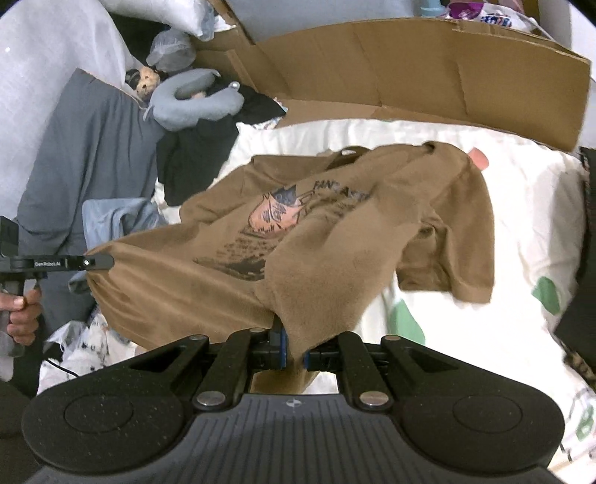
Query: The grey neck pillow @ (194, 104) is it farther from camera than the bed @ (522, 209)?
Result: yes
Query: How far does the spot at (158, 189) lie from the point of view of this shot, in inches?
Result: Maybe 29.6 inches.
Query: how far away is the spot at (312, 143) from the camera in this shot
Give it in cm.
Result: Close to 57.0 centimeters.
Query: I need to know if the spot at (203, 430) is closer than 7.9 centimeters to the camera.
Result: yes
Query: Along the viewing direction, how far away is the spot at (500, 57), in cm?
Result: About 26.3 centimeters.
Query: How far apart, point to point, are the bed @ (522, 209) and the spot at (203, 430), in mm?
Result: Approximately 448 millimeters.
